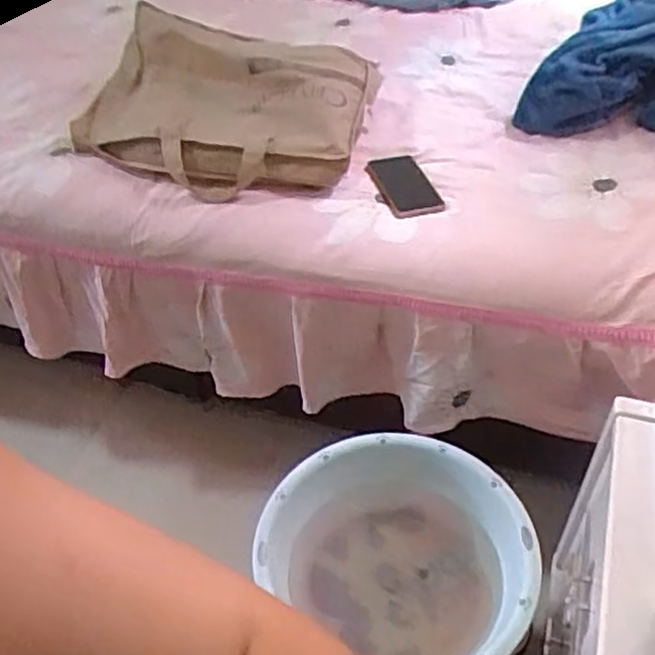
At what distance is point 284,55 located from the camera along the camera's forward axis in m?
1.078

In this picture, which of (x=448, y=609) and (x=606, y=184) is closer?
(x=448, y=609)

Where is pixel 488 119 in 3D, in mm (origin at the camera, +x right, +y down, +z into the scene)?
(262, -339, 1153)

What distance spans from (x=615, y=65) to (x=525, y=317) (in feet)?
1.593

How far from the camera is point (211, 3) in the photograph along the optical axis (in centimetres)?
151.3

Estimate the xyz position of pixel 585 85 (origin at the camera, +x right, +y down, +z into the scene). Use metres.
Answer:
(0.401, -0.378, 1.103)

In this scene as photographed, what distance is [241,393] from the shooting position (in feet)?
3.683

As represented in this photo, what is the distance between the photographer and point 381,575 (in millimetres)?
848

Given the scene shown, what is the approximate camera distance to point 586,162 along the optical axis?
43.16 inches

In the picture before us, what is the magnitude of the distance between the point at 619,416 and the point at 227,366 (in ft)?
1.894

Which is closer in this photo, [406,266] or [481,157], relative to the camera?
[406,266]

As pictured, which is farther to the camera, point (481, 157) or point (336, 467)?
point (481, 157)

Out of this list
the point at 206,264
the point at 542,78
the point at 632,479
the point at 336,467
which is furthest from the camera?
the point at 542,78

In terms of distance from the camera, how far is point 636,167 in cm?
109.6

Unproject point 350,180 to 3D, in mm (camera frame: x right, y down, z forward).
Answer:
(34, -216, 1044)

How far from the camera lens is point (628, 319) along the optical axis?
853 mm

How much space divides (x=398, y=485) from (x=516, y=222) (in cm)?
38.0

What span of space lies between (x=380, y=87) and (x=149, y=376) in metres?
0.645

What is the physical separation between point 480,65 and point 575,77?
22.3 centimetres

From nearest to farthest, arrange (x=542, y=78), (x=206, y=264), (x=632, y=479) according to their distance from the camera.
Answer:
(x=632, y=479) < (x=206, y=264) < (x=542, y=78)

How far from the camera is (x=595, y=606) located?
0.746 m

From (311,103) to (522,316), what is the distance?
0.448m

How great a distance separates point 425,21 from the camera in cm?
132.3
